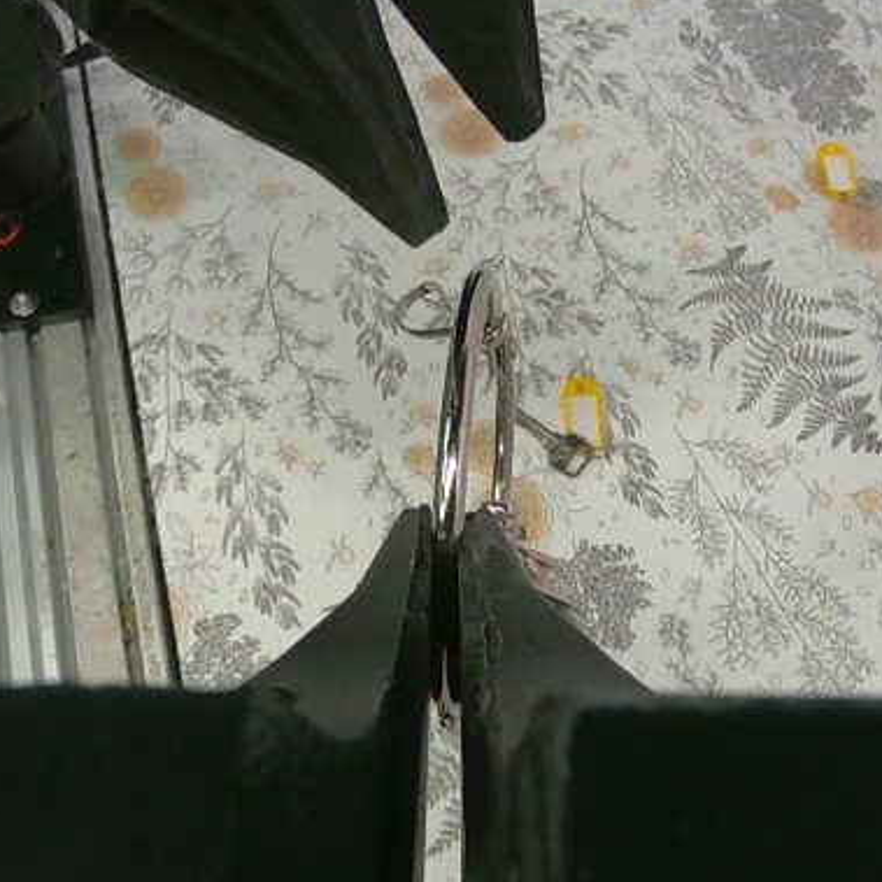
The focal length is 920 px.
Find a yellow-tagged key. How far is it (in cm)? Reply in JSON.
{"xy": [582, 401], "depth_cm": 51.8}
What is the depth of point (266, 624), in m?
0.45
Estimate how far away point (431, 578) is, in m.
0.11
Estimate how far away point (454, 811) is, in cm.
10.4
